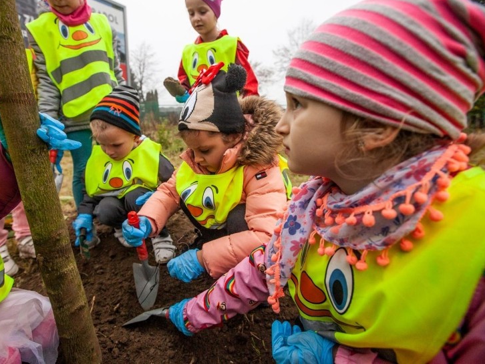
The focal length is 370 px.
Can the hand, opened 20 in, get around the young child at (220, 176)? Return a boolean.
True
What's the biggest dimension of the gardening trowel at (144, 271)? Reply in plain English.
Along its longest axis, the gardening trowel at (144, 271) measures 10.9 in.
Sanity check: how long is the pink jacket at (252, 194) really? Reply in plain English.
In the real world, the longest dimension of the pink jacket at (252, 194) is about 17.7 in.
For this image, determine the depth of the young child at (220, 176). Reply in plain English.
Relative to the camera, the young child at (220, 176) sits at a depth of 39.6 in.
What's farther from the viewpoint: the gardening trowel at (144, 271) or the floral scarf at (362, 214)? Reply in plain English.
Between the gardening trowel at (144, 271) and the floral scarf at (362, 214), the greater distance from the camera belongs to the gardening trowel.
